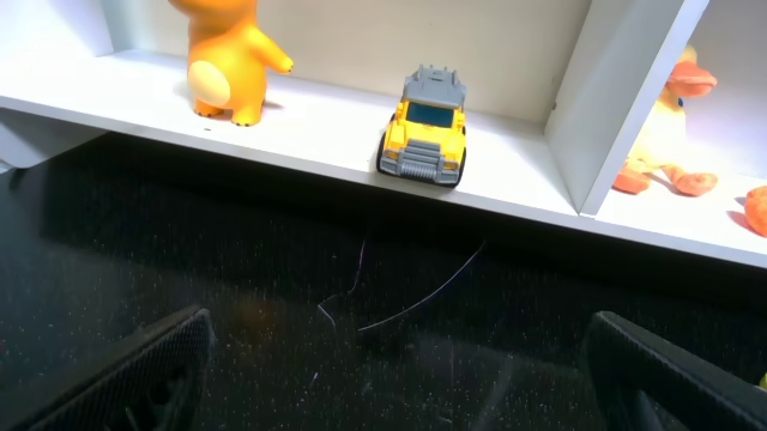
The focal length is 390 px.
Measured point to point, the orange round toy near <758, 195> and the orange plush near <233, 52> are 428 mm apart.
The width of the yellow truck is 52 mm.
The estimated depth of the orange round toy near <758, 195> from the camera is 302 mm.
